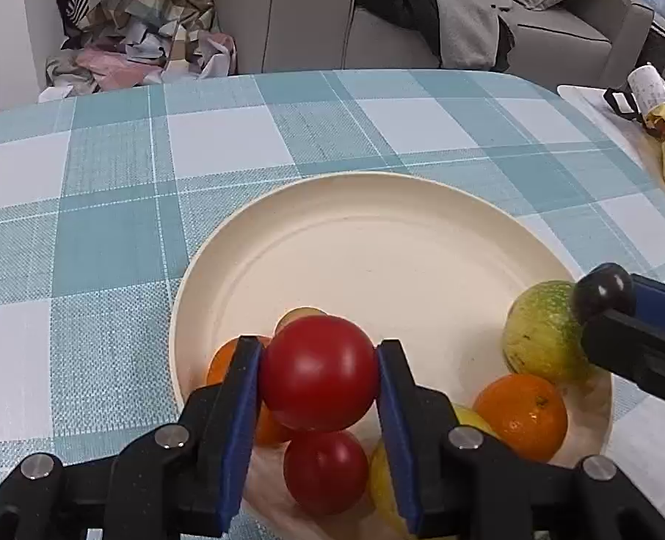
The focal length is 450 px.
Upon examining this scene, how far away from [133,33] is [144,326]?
1.287m

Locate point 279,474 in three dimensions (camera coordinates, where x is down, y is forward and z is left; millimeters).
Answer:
(76, 155, 19)

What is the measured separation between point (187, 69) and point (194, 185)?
97.9cm

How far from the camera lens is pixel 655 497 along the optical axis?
163mm

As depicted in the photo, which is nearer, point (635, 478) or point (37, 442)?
point (37, 442)

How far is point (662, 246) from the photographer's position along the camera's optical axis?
291mm

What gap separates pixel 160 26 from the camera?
3.664ft

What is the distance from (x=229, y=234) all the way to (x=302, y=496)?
0.389 ft

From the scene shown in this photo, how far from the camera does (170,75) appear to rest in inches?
40.74

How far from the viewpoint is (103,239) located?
0.218 m

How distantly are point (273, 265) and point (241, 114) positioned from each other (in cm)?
15.3

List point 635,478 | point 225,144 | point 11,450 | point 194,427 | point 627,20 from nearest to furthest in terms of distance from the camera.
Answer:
point 194,427, point 11,450, point 635,478, point 225,144, point 627,20

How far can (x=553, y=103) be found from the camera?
16.53 inches

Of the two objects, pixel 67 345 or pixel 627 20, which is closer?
pixel 67 345

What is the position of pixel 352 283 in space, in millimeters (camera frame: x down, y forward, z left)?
(7, 218, -10)

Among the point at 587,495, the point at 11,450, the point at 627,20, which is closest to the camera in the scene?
the point at 587,495

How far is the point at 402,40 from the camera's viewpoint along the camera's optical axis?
0.886m

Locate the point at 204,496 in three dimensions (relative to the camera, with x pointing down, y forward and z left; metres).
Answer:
(0.041, 0.071, 0.022)

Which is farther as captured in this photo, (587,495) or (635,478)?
(635,478)

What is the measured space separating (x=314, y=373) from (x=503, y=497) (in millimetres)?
53

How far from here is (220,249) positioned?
7.77 inches

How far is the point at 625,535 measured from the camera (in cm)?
5.4

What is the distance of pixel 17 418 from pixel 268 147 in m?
0.221
